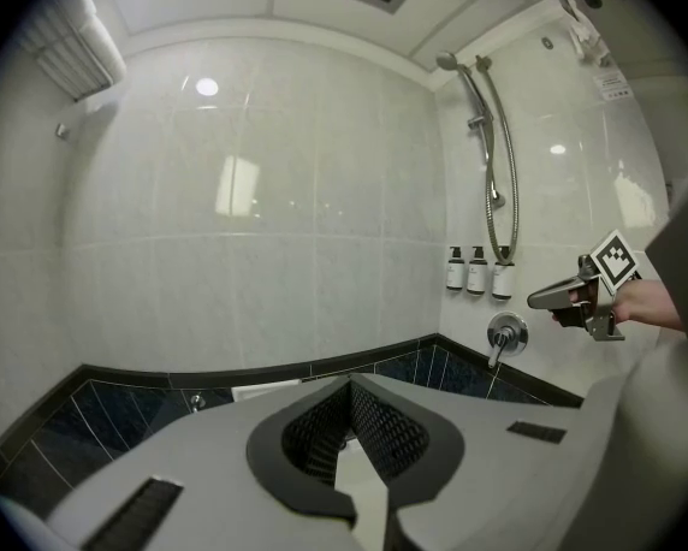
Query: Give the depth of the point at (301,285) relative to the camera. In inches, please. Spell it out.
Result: twenty-one inches
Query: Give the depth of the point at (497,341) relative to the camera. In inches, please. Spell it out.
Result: eighteen inches
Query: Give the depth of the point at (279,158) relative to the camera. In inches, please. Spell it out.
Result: eighteen inches
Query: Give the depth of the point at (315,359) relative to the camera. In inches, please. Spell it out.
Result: twenty-two inches
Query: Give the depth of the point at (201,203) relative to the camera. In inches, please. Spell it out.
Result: sixteen inches
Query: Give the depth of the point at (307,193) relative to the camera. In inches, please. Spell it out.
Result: twenty inches
